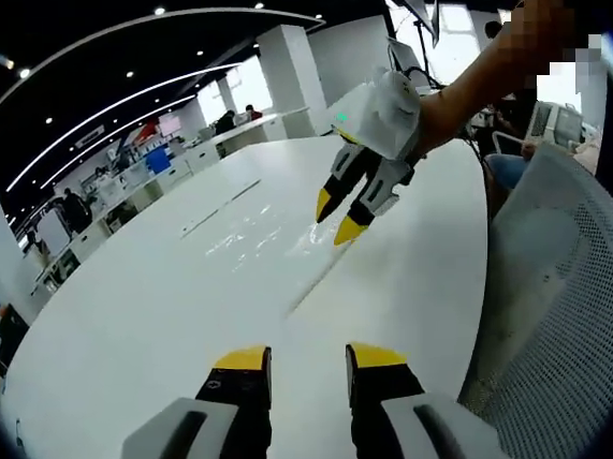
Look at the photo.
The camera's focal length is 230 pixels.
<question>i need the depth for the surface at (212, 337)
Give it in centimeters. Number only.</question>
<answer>24.2</answer>
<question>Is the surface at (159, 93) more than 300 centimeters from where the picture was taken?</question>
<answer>yes</answer>
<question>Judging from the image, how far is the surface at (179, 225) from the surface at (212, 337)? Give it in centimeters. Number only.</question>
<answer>42.4</answer>
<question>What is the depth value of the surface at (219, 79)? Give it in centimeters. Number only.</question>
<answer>534.5</answer>
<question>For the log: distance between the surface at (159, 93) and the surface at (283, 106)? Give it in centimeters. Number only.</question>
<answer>408.0</answer>
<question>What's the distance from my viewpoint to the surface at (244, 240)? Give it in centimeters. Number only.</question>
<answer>40.8</answer>
